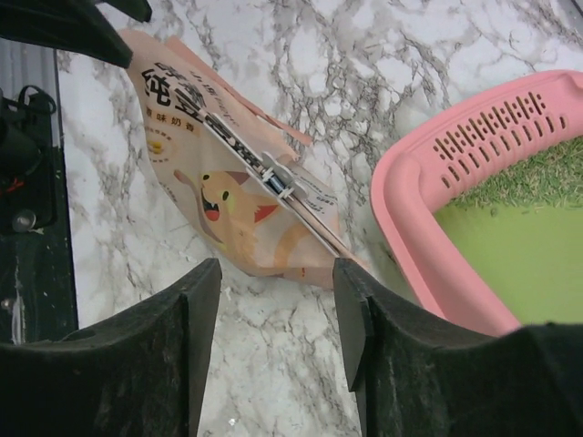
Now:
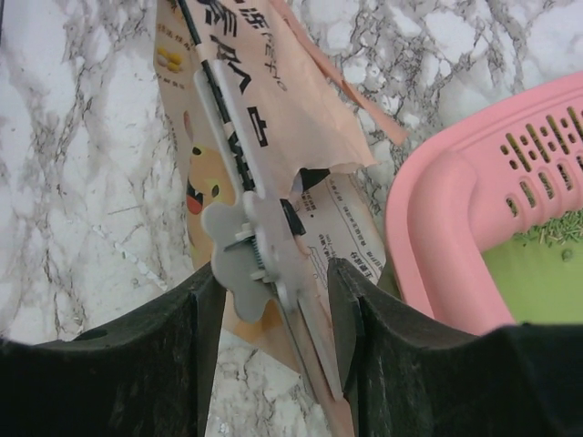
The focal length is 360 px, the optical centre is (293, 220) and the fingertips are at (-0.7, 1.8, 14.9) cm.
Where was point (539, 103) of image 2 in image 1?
[455, 116]
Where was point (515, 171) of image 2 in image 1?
[443, 160]
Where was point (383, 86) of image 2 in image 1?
[354, 115]
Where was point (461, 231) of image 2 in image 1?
[416, 201]
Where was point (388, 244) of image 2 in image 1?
[378, 221]
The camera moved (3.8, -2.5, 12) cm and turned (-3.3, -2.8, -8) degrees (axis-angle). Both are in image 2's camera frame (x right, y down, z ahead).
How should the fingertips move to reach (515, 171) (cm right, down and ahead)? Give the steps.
In image 1: (443, 160)
Lens distortion: small
With the camera's turn undone = (443, 160) rotated by (3.3, 2.8, 8) degrees = (474, 160)
Disparity in x = 474 - 515 = -41 px
Pixels from centre = 474 - 293 = 181 px
Depth = (focal length * move right - pixels from centre * move ahead) / disparity = (360 * 3.8 - 181 * 12) / (-41) = (1368 - 2172) / (-41) = -804 / (-41) = 19.6 cm
Right of the camera ≈ 12.3 cm
Down from the camera ≈ -2.7 cm
From the fingertips = (right, down, depth) - fingertips = (12.3, -2.7, 19.6) - (-0.7, 1.8, 14.9) = (13.0, -4.5, 4.7) cm
Is that point where the fingertips would close? no
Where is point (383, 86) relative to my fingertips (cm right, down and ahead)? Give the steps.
In image 1: (354, 115)
Lens distortion: small
With the camera's turn undone = (354, 115) rotated by (3.3, 2.8, 8) degrees = (389, 102)
Disparity in y = 102 - 86 = 16 px
Pixels from centre = 102 - 220 = -118 px
Depth = (focal length * move down - pixels from centre * move ahead) / disparity = (360 * (-2.5) - (-118) * 12) / 16 = (-900 - (-1416)) / 16 = 516 / 16 = 32.2 cm
Right of the camera ≈ 8.2 cm
Down from the camera ≈ -12.0 cm
From the fingertips = (right, down, depth) - fingertips = (8.2, -12.0, 32.2) - (-0.7, 1.8, 14.9) = (8.9, -13.8, 17.3) cm
Is that point where the fingertips would close? no
